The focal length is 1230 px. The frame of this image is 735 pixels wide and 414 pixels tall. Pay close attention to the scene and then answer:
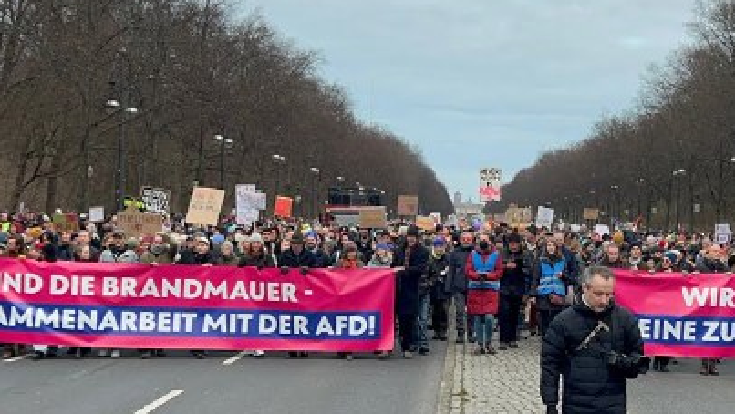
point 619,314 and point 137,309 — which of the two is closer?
point 619,314

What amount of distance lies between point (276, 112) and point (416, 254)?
50.2 m

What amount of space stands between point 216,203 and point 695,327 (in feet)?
40.2

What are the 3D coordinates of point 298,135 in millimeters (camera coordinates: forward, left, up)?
(77339, 4269, 4418)

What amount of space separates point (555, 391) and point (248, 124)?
2340 inches

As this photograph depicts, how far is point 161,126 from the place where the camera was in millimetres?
51737

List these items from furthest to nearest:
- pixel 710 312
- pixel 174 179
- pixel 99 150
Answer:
pixel 174 179 → pixel 99 150 → pixel 710 312

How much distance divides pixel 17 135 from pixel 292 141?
2567 cm

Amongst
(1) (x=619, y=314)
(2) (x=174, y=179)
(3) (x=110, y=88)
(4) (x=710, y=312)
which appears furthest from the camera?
(2) (x=174, y=179)

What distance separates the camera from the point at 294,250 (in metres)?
18.5

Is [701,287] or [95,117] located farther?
[95,117]

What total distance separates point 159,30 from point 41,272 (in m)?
34.3

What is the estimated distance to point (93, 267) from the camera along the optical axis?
18.0 meters

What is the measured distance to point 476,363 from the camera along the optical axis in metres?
17.0

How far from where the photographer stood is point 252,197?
30.6m

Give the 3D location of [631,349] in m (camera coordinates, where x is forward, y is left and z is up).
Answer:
(7.34, -1.59, -0.86)

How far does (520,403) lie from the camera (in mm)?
13113

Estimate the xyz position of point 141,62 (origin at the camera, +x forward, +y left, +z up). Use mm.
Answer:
(50415, 9028, 5776)

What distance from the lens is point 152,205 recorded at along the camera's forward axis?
109 ft

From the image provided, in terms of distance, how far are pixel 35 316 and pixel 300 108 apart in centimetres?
5895

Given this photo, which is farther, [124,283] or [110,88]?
[110,88]

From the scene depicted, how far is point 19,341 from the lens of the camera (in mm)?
18038

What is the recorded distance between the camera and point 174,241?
19936 millimetres
